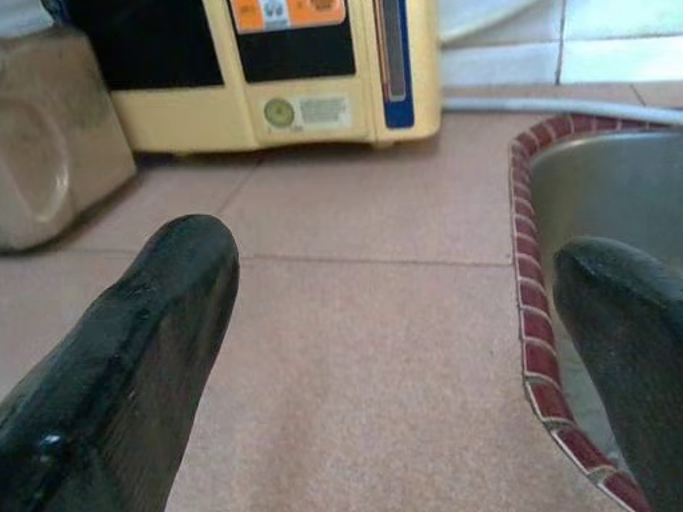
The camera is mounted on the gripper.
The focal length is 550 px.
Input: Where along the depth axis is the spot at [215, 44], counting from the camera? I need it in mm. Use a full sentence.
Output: Along the camera's viewing axis, the spot at [215, 44] is 332 mm out.
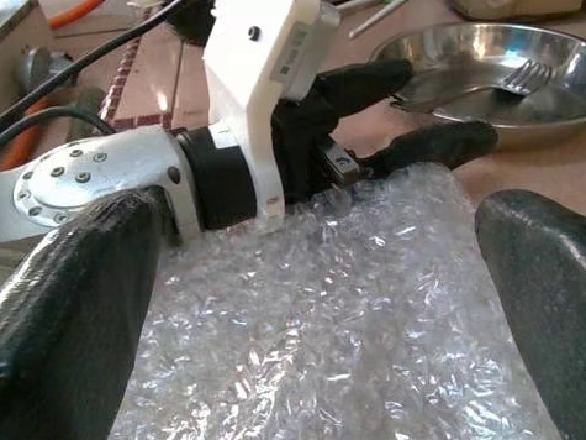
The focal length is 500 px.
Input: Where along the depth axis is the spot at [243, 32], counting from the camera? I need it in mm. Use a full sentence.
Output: Along the camera's viewing axis, the spot at [243, 32] is 188 mm out.
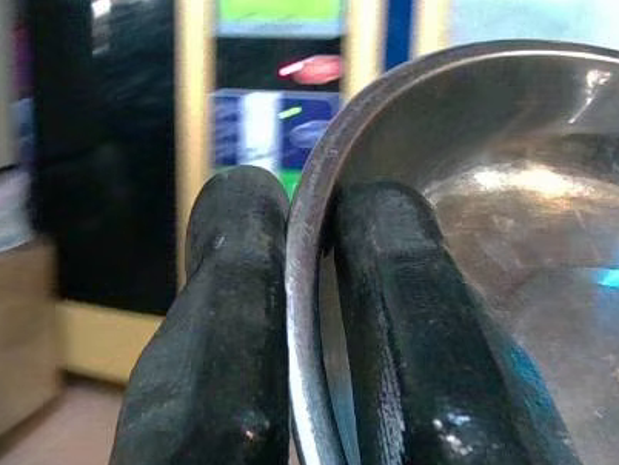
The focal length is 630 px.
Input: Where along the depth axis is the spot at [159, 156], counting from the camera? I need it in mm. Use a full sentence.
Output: Along the camera's viewing axis, the spot at [159, 156] is 338 mm out.
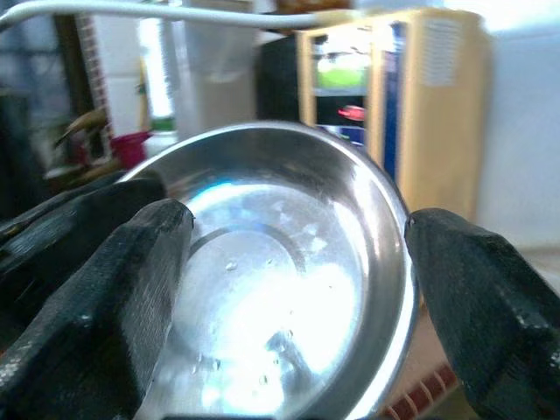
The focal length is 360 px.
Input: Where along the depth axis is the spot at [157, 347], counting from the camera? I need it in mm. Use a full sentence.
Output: Along the camera's viewing axis, the spot at [157, 347] is 76 mm out.
